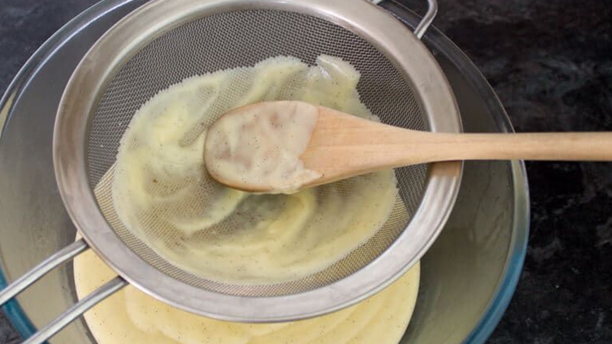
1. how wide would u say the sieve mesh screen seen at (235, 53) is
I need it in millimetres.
159 mm.
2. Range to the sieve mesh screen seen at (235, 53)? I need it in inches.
21.2 in.
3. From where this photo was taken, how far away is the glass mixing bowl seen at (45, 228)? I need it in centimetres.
50.7 cm.
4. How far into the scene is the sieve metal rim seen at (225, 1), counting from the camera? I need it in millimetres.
514 mm.
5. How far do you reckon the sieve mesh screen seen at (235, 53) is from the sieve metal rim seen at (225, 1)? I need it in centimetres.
3.3 cm.
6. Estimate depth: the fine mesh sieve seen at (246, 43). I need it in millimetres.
535 mm.
